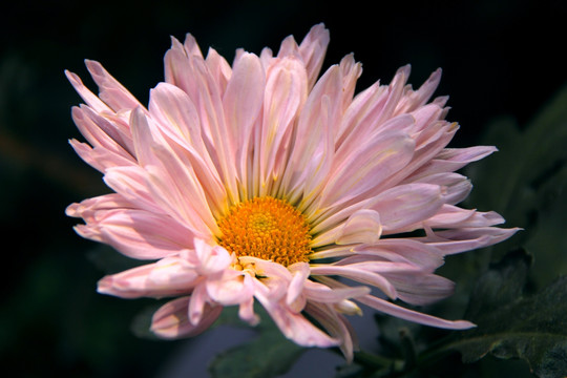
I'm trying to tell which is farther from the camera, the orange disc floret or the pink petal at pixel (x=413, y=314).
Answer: the orange disc floret
